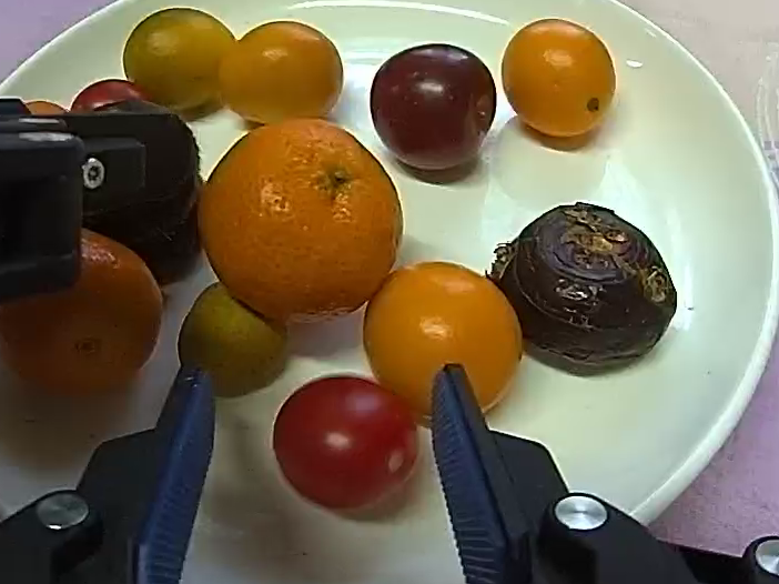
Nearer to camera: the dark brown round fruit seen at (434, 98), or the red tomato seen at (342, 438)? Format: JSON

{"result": "red tomato"}

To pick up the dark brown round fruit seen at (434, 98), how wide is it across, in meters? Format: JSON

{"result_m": 0.037}

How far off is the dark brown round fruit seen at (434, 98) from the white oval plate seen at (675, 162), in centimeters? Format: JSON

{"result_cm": 8.0}

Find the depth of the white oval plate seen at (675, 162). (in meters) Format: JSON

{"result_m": 0.193}

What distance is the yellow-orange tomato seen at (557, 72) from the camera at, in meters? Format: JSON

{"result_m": 0.200}

